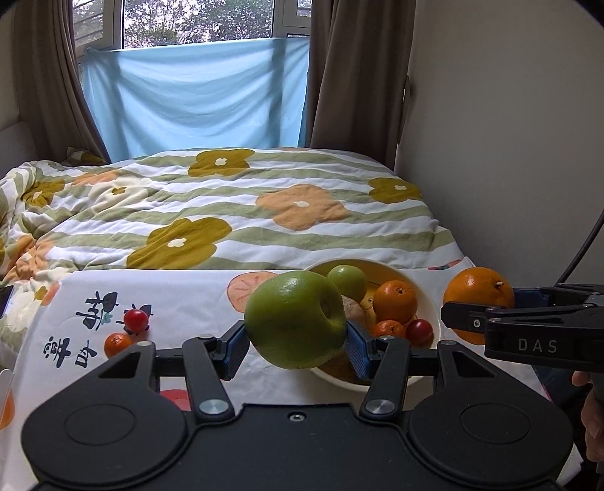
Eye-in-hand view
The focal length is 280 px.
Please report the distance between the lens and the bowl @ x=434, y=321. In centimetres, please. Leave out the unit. 31.4
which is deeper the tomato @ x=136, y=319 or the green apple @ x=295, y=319 tomato
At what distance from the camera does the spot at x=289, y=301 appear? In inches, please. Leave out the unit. 4.8
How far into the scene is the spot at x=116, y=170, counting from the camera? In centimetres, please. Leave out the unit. 100.2
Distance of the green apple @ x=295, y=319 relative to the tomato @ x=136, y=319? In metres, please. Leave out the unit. 0.265
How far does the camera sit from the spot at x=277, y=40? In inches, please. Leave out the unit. 43.9
